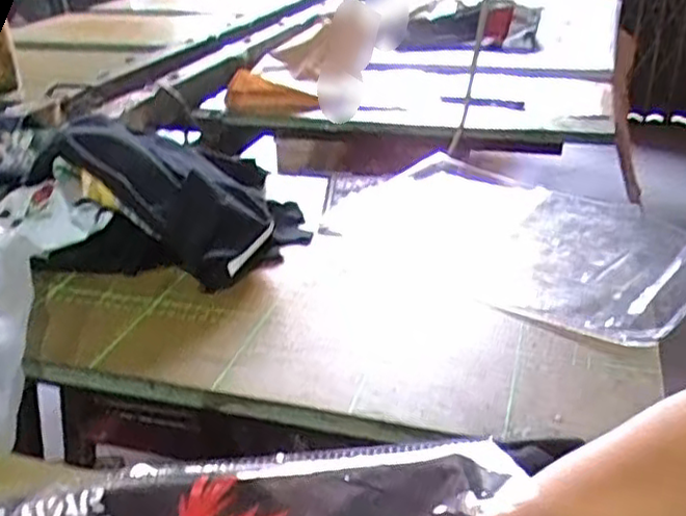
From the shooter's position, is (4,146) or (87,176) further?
(4,146)

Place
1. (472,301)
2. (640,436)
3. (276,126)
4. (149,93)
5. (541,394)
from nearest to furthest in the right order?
(640,436), (541,394), (472,301), (149,93), (276,126)

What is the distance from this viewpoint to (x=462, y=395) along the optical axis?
1.638 ft

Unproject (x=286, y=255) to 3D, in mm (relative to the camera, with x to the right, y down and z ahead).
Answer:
(-57, -3, 710)

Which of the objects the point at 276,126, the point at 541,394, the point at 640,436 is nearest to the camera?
the point at 640,436

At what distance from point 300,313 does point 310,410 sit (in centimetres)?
12.8

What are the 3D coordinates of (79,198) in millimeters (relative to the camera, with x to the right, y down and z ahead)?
(-257, -58, 695)

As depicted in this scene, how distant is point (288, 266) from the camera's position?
2.257ft

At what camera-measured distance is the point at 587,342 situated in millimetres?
543

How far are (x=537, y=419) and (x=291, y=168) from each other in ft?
3.27

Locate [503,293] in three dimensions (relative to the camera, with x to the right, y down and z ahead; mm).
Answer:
(138, 31, 610)

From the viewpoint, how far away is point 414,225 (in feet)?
2.53

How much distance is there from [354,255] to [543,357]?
0.741 feet

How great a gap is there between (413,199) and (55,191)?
393 mm

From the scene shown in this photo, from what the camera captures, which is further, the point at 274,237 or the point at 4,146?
the point at 4,146

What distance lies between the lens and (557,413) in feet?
1.57

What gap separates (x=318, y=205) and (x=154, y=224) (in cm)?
21.8

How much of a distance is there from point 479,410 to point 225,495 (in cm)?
21.2

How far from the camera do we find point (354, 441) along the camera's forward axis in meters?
0.49

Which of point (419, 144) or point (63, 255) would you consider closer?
point (63, 255)

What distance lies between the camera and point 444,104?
1273 millimetres

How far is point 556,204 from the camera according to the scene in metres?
0.80

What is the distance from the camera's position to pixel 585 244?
2.308 feet
